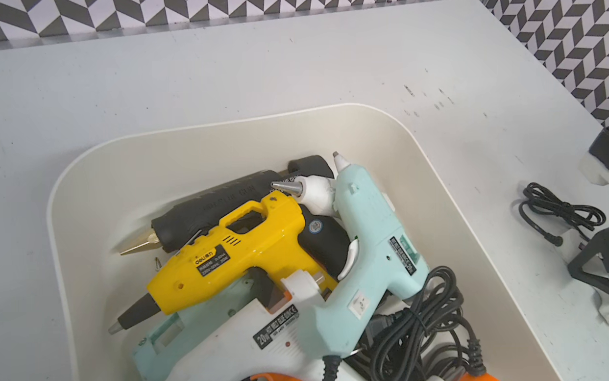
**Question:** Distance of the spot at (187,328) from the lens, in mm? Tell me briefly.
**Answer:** 212 millimeters from the camera.

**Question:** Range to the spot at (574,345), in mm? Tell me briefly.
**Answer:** Around 292 millimeters.

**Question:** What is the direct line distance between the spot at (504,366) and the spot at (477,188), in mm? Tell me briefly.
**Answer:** Approximately 204 millimeters.

